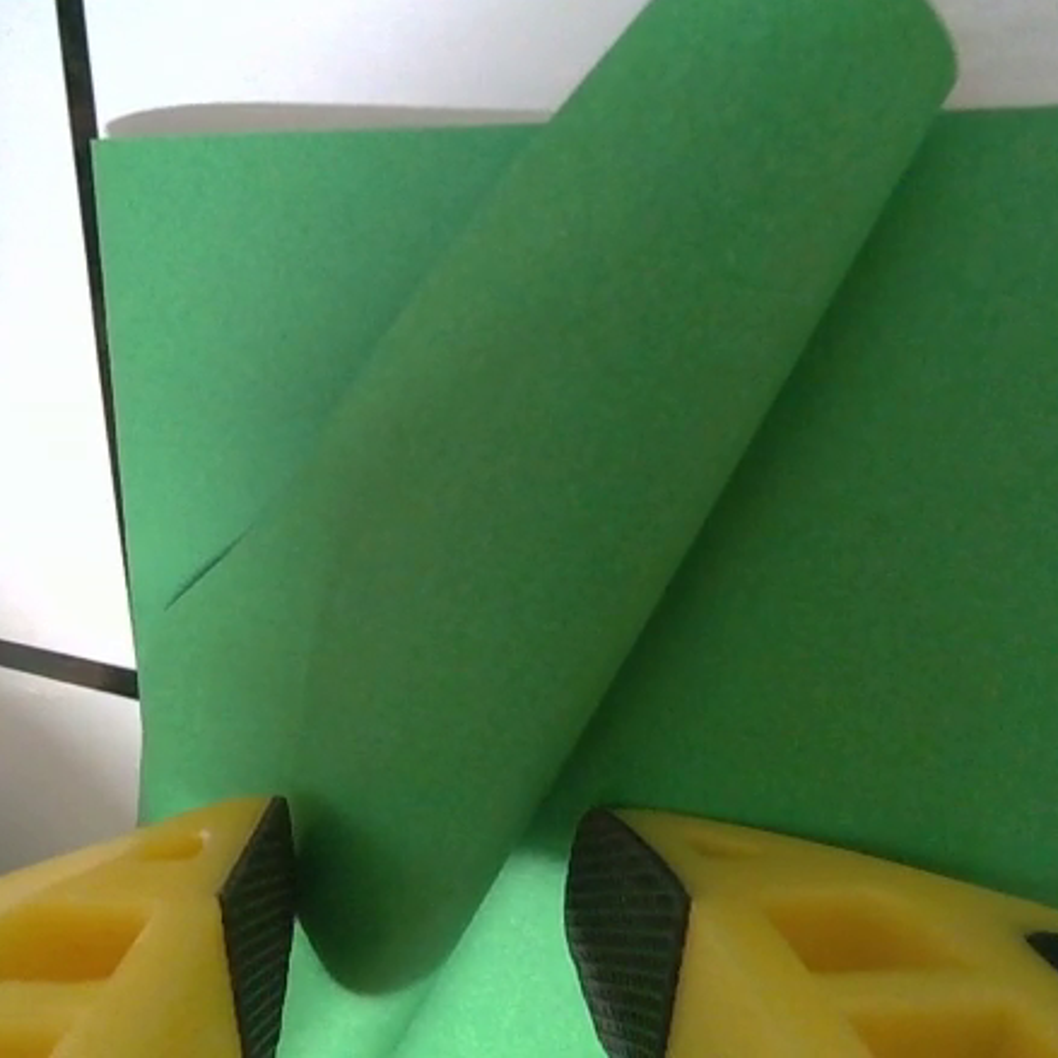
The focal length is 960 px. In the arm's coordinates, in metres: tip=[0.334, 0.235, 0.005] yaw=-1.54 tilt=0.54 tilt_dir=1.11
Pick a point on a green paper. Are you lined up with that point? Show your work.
Green paper: at (442, 594)
Going straight down, the gripper lands at: (454, 841)
Gap right in the picture ≈ 0.004 m
Gap up in the picture ≈ 0.029 m
Picture right, in the arm's axes = (cos(yaw), sin(yaw)) = (cos(-1.54), sin(-1.54)) = (0.031, -1.000)
Picture up, in the arm's axes = (-sin(yaw), cos(yaw)) = (1.000, 0.031)
Move = gap right × picture right + gap up × picture up = 0.004 × (0.031, -1.000) + 0.029 × (1.000, 0.031) = (0.029, -0.003) m
New position = tip + move = (0.334, 0.235) + (0.029, -0.003) = (0.363, 0.232) m
Length of the move = √(0.029² + (-0.003)²) = 0.029 m
Lined up (within 0.02 m)? 0.029 ≥ 0.02, so no
